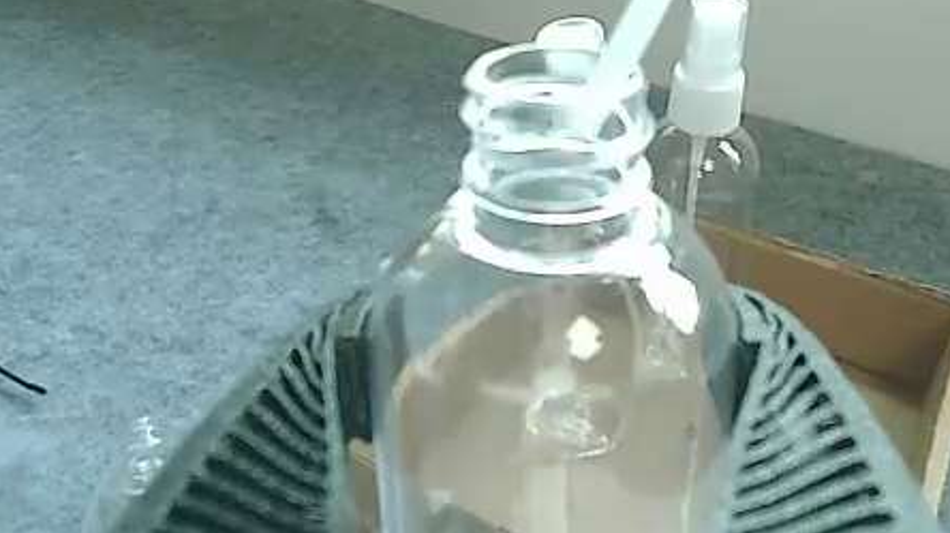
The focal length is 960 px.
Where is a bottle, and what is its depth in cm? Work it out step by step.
Position in the image: (529, 437)
Edges: (371, 341), (734, 341)
Span in pixels = 734 - 371 = 363 px
True span ≈ 4.1 cm
Depth = focal length · true span / span in pixels = 960 · 4.1 / 363 = 10.8 cm
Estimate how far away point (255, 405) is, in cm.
9.5
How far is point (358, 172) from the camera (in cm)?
44.6
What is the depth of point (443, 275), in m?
0.10
